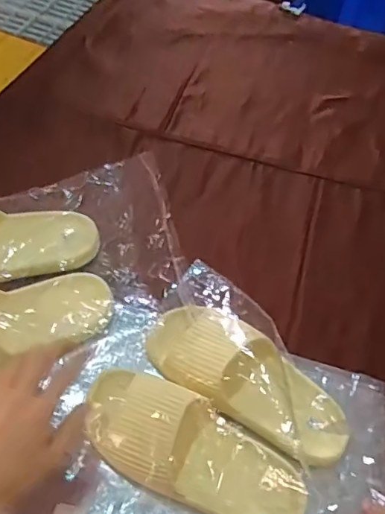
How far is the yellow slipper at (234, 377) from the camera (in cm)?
54.7
